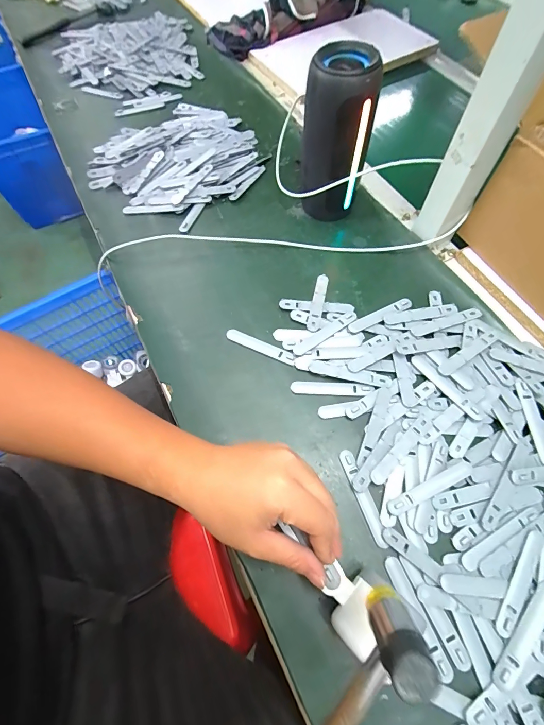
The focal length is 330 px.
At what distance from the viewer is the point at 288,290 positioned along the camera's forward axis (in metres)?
0.445

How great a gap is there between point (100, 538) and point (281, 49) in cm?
94.9

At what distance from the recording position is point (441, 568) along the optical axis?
305 millimetres

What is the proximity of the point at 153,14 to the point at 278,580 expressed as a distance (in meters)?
1.181

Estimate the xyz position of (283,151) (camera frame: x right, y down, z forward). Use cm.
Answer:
(1.8, -35.2, 55.7)

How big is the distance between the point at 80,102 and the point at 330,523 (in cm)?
86.7

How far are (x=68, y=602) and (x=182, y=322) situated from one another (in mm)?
313

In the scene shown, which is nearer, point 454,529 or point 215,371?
point 454,529

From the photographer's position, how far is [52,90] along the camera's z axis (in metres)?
0.681

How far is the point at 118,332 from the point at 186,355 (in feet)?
2.630

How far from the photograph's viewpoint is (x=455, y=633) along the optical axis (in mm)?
289

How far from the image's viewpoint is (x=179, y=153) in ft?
1.858

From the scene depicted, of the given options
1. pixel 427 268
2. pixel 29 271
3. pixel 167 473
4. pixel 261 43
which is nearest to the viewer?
pixel 167 473

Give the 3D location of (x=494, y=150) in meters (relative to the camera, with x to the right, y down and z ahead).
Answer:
(0.238, -0.227, 0.358)

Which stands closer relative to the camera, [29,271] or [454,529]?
[454,529]

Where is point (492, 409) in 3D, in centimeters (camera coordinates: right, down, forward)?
(24.0, 5.1, 36.4)

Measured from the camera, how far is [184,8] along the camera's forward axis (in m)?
0.781

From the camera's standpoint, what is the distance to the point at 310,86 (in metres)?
0.383

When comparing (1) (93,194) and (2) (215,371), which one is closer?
(2) (215,371)

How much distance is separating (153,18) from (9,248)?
1202 millimetres

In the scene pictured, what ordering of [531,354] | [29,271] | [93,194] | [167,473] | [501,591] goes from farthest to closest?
[29,271] > [93,194] > [531,354] > [501,591] > [167,473]

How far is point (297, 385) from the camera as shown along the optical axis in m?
0.393

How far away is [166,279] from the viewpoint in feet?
1.564
